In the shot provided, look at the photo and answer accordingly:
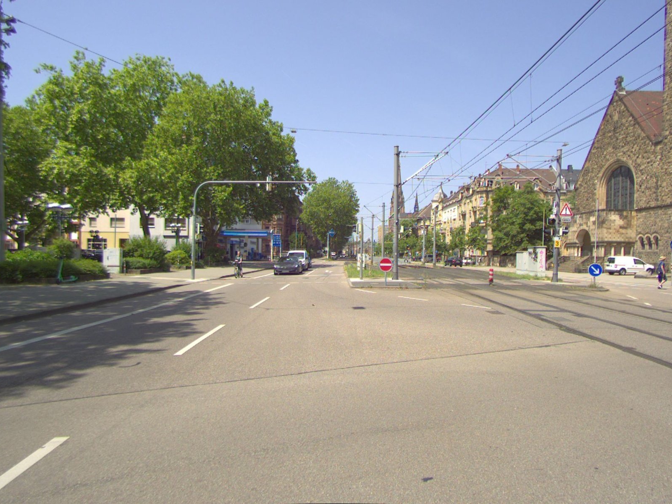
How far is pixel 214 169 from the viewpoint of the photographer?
41083 mm

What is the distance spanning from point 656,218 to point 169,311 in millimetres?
48552

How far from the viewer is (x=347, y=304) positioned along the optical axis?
39.4ft

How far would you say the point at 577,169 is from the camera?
183ft

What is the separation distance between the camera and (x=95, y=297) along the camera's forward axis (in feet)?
44.4

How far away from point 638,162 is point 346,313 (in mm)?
48453

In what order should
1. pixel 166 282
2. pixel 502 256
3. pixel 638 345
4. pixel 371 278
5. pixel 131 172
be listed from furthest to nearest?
pixel 502 256
pixel 131 172
pixel 371 278
pixel 166 282
pixel 638 345

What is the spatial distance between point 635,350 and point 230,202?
38.7m

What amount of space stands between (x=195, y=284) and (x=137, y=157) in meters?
32.4

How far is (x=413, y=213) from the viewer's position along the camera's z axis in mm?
58254

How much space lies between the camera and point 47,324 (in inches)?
362

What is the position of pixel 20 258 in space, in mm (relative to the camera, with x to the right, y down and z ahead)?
(-14261, 283, 18821)

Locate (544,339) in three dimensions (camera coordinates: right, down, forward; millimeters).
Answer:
(3726, 1498, 7347)

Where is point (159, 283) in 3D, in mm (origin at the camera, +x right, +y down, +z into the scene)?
(-7866, 1355, 18497)

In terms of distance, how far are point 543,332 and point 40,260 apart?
20.7 metres

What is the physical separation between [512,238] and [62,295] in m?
58.6

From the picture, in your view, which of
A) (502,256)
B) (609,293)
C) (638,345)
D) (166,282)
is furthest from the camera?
(502,256)

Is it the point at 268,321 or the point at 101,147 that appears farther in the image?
the point at 101,147

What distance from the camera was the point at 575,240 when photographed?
50.8 m

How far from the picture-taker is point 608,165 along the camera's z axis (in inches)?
1977

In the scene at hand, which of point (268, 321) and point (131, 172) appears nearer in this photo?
point (268, 321)

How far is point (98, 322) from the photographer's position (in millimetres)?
9267

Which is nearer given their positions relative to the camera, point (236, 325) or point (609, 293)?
point (236, 325)
